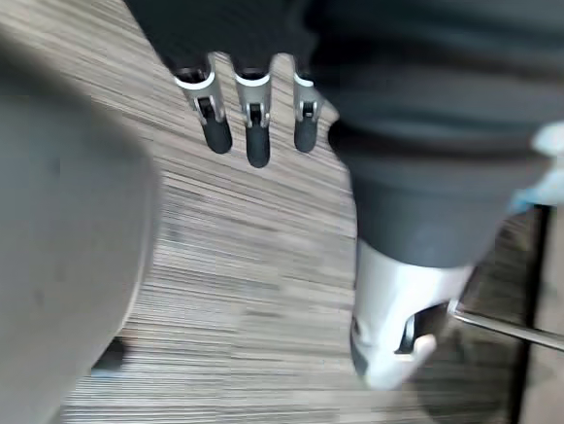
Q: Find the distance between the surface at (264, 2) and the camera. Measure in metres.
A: Approx. 0.060 metres.
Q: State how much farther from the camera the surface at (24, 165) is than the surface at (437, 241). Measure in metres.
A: Approx. 0.088 metres.
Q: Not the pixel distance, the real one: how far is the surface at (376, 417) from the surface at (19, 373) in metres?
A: Approx. 0.878 metres.
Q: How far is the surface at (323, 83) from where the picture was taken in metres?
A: Approx. 0.060 metres.
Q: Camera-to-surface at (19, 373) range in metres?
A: Approx. 0.140 metres.
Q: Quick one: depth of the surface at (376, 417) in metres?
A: Approx. 0.781 metres.
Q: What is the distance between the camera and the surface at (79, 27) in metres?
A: Approx. 0.487 metres.
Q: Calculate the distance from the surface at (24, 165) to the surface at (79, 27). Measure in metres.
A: Approx. 0.484 metres.
